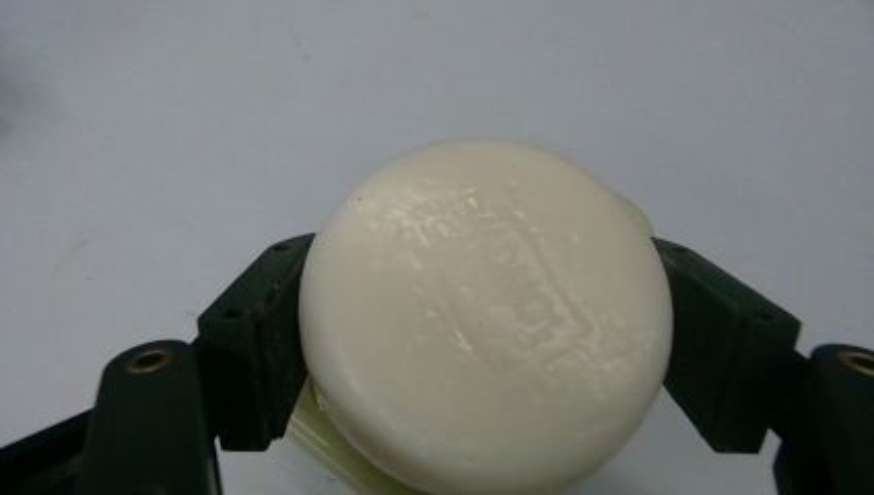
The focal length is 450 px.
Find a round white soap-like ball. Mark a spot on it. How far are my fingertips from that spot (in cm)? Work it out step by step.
Where the fingertips would meet: pixel (471, 281), depth ≈ 11.2 cm
Round white soap-like ball: pixel (487, 295), depth ≈ 7.3 cm
Ahead = object depth - fingertip depth = 7.3 - 11.2 = -3.9 cm
Right of the fingertips ≈ 0.0 cm
Down from the fingertips ≈ 0.0 cm
Distance = √(ahead² + right² + down²) = √((-3.9)² + 0.0² + 0.0²) = 3.9 cm
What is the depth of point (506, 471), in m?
0.065
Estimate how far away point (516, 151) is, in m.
0.086
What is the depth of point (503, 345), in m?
0.071
